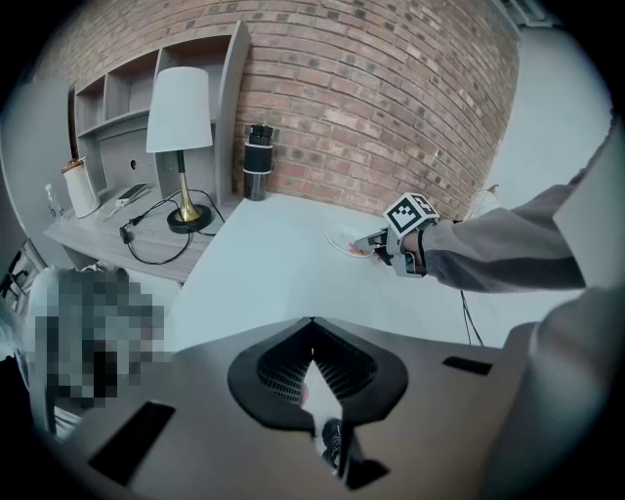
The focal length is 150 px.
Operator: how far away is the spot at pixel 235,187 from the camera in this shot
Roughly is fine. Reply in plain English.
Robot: The spot at pixel 235,187 sits about 56 cm away.
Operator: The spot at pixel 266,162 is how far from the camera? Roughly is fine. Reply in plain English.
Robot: 42 cm from the camera.
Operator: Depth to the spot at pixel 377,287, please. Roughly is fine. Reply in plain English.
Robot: Depth: 32 cm.
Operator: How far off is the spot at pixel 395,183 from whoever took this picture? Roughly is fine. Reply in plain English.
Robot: The depth is 59 cm.
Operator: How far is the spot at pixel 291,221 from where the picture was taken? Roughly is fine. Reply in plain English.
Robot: Looks like 45 cm.
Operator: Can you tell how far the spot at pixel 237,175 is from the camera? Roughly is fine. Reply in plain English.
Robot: That's 53 cm.
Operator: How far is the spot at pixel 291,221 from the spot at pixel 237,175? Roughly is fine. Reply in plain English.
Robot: They're about 33 cm apart.
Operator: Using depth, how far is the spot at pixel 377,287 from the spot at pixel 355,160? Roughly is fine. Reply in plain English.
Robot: ~49 cm
